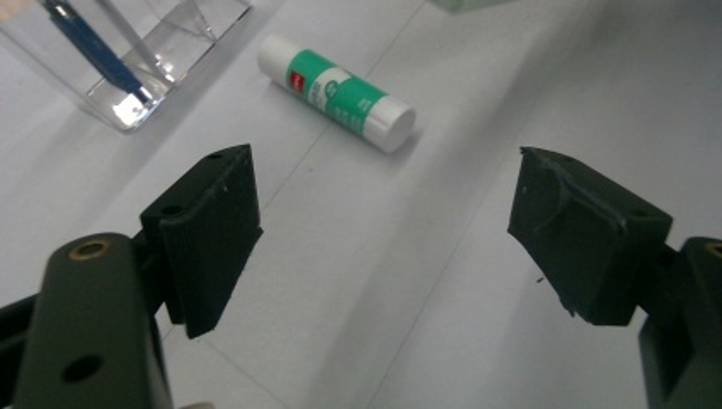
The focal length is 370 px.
Input: Check whether the green-and-white glue stick measures more than 0.05 metres from side to side.
Output: No.
Input: Can you tell how far the green-and-white glue stick is from the camera? [metres] Just the number.
Output: 0.177
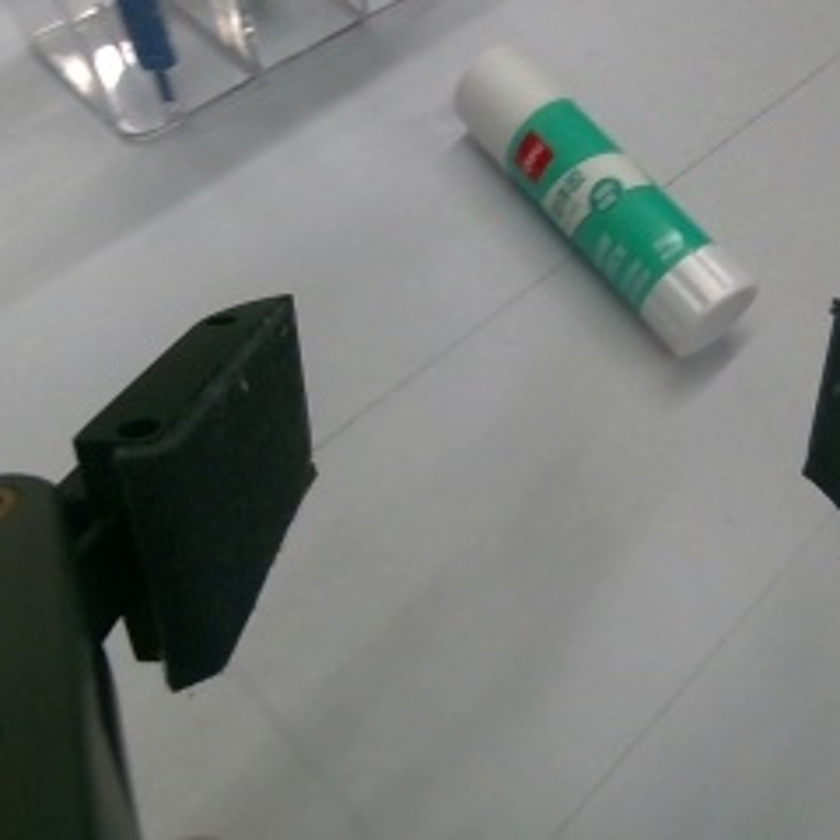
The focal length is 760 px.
Input: Can you tell how far the green-and-white glue stick is from the camera? [metres] Just the number.
Output: 0.176
